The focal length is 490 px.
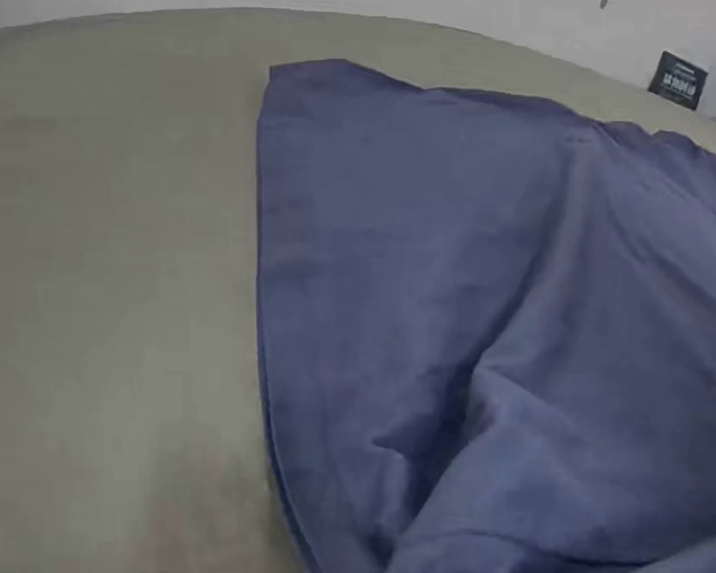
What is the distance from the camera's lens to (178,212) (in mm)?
257

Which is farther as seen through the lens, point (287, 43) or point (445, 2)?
point (445, 2)

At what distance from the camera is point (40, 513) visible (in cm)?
12.8

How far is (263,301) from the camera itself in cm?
21.4

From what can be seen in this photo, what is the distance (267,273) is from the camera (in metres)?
0.229

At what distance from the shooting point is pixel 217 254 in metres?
0.233

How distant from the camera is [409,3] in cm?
100.2

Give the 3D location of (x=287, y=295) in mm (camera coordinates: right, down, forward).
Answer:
(-32, 4, 220)

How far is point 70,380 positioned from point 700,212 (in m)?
0.517

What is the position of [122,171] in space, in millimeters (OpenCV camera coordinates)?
(-147, -80, 290)

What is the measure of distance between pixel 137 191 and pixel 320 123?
0.493ft

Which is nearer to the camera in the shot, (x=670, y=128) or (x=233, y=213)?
(x=233, y=213)

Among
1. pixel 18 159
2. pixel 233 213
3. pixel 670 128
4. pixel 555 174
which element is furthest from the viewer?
pixel 670 128

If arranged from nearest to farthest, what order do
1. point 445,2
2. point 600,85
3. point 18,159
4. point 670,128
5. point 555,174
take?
point 18,159 < point 555,174 < point 670,128 < point 600,85 < point 445,2

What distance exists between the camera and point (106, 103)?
0.387 m

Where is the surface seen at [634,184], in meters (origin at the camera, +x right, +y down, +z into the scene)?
(0.240, -0.105, 0.391)

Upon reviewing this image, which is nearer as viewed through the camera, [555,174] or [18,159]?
[18,159]

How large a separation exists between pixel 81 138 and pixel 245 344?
251mm

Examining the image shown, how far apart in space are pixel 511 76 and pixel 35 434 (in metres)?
0.710

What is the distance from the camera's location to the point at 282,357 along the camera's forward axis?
0.636ft

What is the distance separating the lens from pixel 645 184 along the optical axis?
15.77 inches

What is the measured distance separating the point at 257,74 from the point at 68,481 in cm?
43.0

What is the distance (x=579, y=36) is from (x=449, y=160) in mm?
1016
